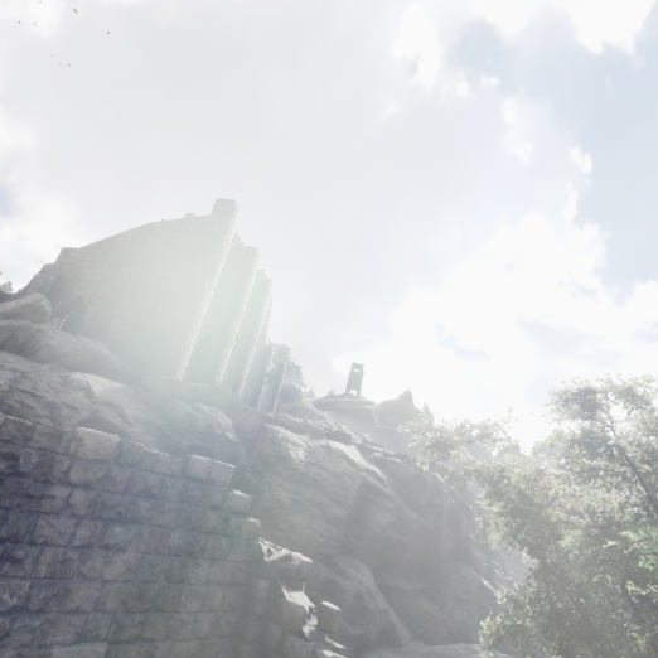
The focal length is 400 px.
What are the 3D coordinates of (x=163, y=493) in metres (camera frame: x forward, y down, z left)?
(7.49, 2.97, 3.01)

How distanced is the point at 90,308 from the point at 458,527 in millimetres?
23208

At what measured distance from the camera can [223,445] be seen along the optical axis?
52.6 feet

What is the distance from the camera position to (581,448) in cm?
838

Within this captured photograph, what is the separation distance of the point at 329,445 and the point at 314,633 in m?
10.7

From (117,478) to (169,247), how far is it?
20.4 meters

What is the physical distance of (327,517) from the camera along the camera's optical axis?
15994 mm

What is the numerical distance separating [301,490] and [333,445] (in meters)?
3.05

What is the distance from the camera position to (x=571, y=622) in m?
9.26

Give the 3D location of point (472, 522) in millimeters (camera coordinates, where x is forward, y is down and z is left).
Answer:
(22429, 10514, -7792)

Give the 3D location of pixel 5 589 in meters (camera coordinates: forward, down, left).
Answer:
(5.81, 3.60, 4.49)

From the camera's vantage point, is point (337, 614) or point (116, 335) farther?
point (116, 335)

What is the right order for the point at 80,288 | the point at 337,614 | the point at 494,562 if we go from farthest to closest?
the point at 494,562
the point at 80,288
the point at 337,614

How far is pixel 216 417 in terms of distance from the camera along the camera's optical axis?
16.3 m

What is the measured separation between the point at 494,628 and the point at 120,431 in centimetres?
1259

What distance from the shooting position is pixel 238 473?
53.3 ft

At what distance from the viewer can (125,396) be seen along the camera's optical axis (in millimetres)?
16239

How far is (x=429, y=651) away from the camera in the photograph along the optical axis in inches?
573

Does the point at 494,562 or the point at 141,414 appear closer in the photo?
the point at 141,414

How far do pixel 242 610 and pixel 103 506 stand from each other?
12.3 feet

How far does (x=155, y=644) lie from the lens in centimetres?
714

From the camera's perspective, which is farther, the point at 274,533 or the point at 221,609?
the point at 274,533

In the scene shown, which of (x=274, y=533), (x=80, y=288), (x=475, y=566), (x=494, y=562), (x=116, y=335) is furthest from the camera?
(x=494, y=562)
